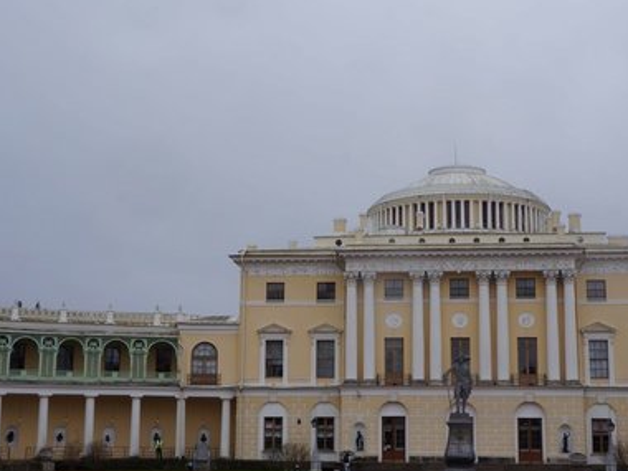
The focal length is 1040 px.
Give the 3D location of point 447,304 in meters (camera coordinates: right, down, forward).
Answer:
(8.35, 4.36, 65.41)

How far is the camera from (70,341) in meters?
68.9

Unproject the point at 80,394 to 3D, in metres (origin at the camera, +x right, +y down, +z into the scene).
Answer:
(-14.74, 10.00, 66.33)

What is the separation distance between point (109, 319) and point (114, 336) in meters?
1.46

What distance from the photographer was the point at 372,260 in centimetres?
6566

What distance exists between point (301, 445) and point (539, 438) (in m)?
14.5

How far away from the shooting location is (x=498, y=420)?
6231cm

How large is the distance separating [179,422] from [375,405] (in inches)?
513

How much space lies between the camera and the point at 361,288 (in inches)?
2609

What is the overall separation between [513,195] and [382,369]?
54.3 feet

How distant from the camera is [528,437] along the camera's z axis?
6222 centimetres

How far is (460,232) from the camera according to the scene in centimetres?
6800

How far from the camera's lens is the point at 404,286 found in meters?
66.0

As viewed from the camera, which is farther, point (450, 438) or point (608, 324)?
point (608, 324)

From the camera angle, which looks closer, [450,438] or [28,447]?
[450,438]

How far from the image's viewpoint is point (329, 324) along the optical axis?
66.8 meters

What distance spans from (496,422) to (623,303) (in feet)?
36.5

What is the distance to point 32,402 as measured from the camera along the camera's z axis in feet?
223

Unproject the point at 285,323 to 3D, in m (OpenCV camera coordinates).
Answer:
(-1.86, 5.66, 67.60)

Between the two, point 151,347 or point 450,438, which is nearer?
point 450,438

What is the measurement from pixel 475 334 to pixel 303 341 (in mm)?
10988
